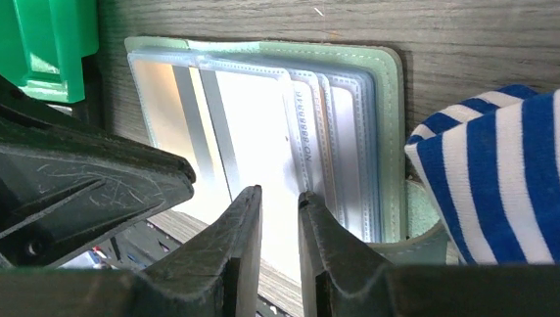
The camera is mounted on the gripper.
The camera depth at the spot at (x=246, y=76) is 0.154 meters.
The camera depth at the spot at (x=556, y=199) is 0.073 meters.
The camera depth at the spot at (x=353, y=159) is 0.134 meters.
The camera depth at the spot at (x=453, y=85) is 0.108 meters.
The camera depth at the spot at (x=213, y=243) is 0.095 meters.
The camera depth at the spot at (x=539, y=208) is 0.075 meters.
